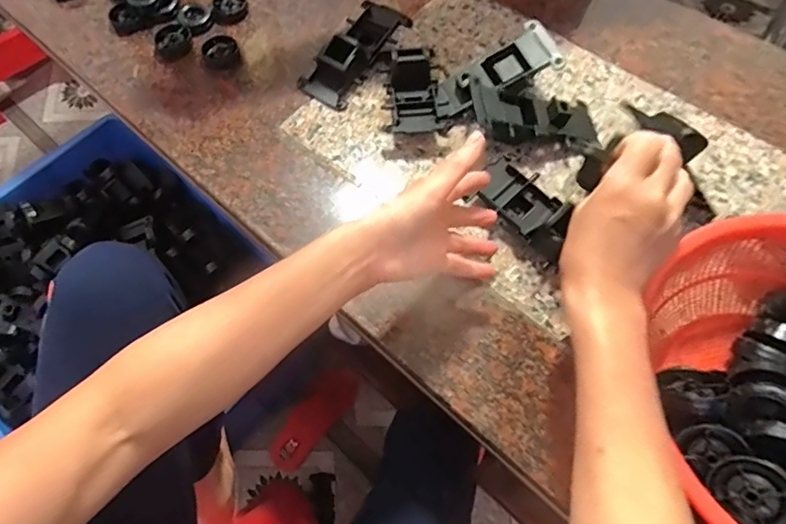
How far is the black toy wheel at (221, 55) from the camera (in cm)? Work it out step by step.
Opposite edges: (201, 53), (241, 53)
Actual span ≈ 5.2 cm
Span in the image = 241 − 201 = 40 px
Focal length ≈ 510 px
Distance = focal length × actual span ÷ span in the image = 510 × 5.2 ÷ 40 = 66.3 cm
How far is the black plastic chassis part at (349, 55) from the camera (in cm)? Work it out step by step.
Opposite edges: (391, 7), (314, 98)
Actual span ≈ 14.6 cm
Span in the image = √((391 − 314)² + (98 − 7)²) = 119 px
Distance = focal length × actual span ÷ span in the image = 510 × 14.6 ÷ 119 = 62.6 cm
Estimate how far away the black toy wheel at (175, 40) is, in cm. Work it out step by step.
Opposite edges: (173, 22), (173, 62)
Actual span ≈ 5.2 cm
Span in the image = 62 − 22 = 40 px
Distance = focal length × actual span ÷ span in the image = 510 × 5.2 ÷ 40 = 66.3 cm
